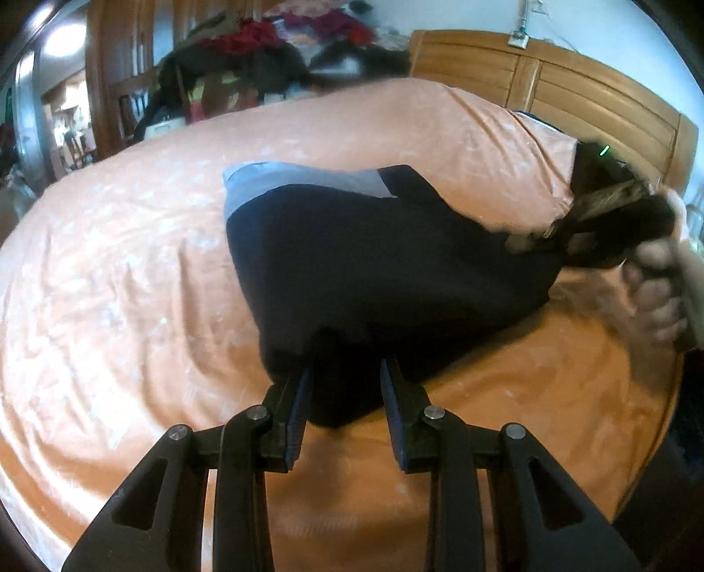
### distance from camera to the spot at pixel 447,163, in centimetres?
approximately 50.3 cm

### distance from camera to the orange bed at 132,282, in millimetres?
approximately 227 mm

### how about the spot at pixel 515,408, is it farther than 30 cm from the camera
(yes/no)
no

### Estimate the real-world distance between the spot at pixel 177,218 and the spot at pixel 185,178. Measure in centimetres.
approximately 16.6 cm

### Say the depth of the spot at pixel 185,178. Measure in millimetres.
approximately 415 mm

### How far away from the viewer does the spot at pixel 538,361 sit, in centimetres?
approximately 19.3 cm

